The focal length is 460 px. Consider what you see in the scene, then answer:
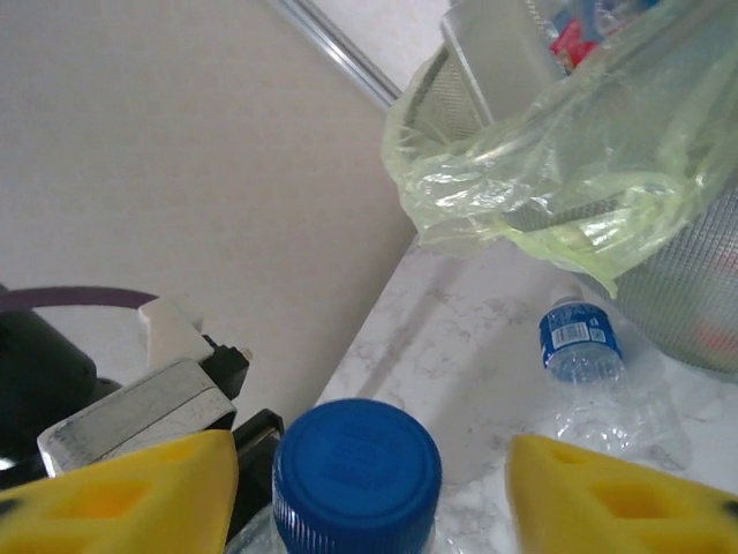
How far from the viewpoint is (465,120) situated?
341 mm

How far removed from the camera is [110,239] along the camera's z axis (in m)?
0.707

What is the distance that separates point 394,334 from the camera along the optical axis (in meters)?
0.732

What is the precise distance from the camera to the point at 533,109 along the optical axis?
0.176m

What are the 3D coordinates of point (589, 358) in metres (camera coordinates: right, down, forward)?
(0.181, 0.063, 0.369)

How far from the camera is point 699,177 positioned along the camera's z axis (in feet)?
0.576

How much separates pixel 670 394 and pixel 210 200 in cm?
70.1

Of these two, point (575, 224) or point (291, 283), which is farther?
point (291, 283)

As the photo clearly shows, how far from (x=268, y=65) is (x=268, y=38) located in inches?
1.90

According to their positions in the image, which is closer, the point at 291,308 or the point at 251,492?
the point at 251,492

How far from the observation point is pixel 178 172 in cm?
75.3

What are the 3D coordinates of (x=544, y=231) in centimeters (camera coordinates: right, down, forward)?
(9.6, -2.7, 24.6)

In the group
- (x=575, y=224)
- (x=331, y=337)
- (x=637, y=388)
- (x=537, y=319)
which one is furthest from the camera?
(x=331, y=337)

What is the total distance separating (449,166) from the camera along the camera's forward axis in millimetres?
217

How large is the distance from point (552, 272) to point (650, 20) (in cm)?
41.5

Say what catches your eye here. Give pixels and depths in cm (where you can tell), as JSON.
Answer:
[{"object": "blue cap", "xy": [358, 471]}, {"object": "bin", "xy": [542, 173], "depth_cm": 18.5}]

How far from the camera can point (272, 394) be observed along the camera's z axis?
2.749 ft

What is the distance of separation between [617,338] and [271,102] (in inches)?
27.13
